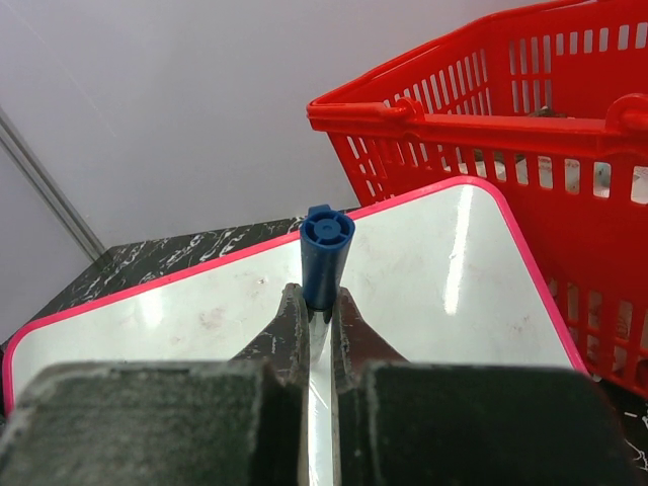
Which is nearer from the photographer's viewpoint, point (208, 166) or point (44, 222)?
point (208, 166)

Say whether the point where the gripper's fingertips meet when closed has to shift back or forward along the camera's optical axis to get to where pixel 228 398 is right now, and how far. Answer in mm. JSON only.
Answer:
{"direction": "back", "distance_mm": 110}

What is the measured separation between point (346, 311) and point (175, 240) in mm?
791

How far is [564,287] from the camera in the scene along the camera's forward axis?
0.921ft

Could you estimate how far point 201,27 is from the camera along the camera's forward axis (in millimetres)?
584

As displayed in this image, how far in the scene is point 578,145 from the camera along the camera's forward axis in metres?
0.20

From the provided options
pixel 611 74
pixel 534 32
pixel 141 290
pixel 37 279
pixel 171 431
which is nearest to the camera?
pixel 171 431

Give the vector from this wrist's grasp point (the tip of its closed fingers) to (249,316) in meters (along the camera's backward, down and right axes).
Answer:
(-0.073, 0.019, -0.042)

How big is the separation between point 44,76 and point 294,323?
0.83m

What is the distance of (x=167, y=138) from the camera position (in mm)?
714

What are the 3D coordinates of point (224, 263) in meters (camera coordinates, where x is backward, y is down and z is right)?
(-0.231, 0.010, -0.060)

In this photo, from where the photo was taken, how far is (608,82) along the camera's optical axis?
16.95 inches

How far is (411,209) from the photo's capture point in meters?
0.22

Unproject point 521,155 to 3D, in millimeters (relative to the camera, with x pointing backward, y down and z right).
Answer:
(-246, -57, 121)

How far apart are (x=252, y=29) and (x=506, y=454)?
2.119 feet

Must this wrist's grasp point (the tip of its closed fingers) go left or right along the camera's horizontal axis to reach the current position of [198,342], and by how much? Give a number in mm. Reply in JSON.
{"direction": "left", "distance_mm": 72}

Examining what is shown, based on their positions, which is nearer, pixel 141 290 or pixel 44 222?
pixel 141 290

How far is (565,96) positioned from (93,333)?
0.54m

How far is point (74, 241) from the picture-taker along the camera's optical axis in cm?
88.1

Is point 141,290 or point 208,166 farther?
point 208,166

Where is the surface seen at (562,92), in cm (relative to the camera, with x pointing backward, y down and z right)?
(-47.2, -18.6, 28.2)

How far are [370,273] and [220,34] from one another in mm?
529

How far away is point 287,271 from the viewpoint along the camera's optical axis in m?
0.22

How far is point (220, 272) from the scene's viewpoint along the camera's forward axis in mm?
230

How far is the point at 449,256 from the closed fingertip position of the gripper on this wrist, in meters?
0.09

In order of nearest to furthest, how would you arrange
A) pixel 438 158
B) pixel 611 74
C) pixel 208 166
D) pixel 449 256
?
pixel 449 256 < pixel 438 158 < pixel 611 74 < pixel 208 166

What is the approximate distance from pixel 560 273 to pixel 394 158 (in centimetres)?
15.7
